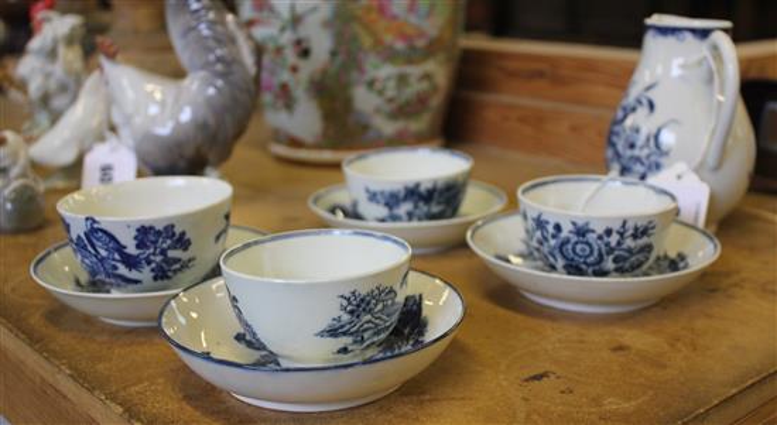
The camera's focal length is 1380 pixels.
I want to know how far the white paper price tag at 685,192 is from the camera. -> I'd say 70.4 cm.
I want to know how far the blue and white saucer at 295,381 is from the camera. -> I'd say 52.9 cm.
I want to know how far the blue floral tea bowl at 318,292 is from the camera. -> I'd say 53.9 cm.
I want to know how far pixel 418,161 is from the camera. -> I'd say 77.9 cm.
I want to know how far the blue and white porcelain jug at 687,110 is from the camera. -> I'd say 71.3 cm.
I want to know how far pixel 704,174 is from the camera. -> I'd say 71.1 cm.
